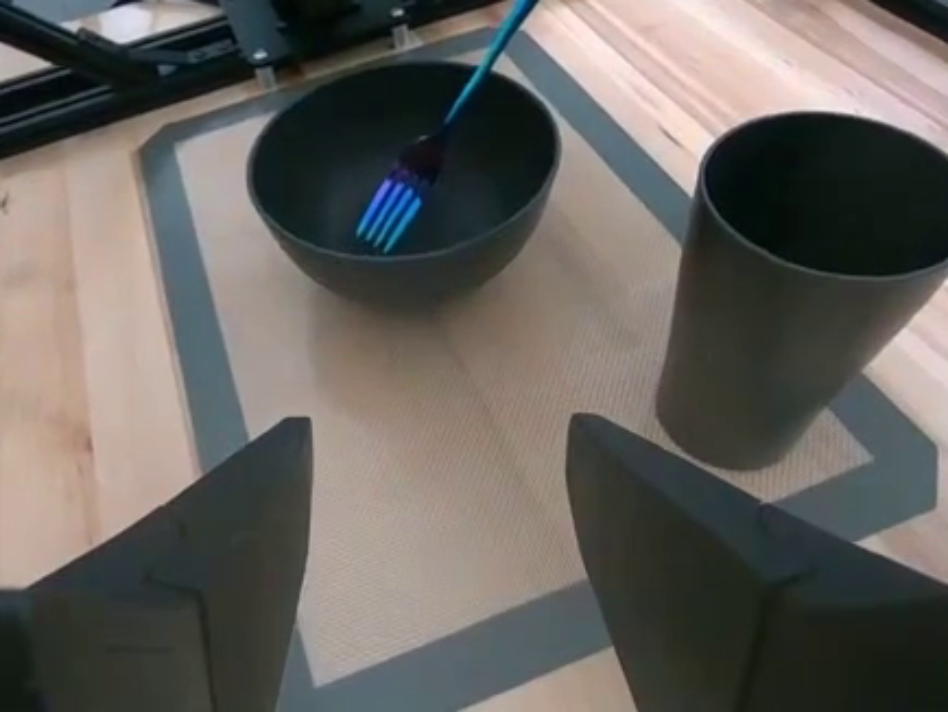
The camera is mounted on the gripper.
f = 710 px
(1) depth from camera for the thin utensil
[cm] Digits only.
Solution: 38.3
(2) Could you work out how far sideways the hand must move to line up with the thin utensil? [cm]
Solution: left 0.3
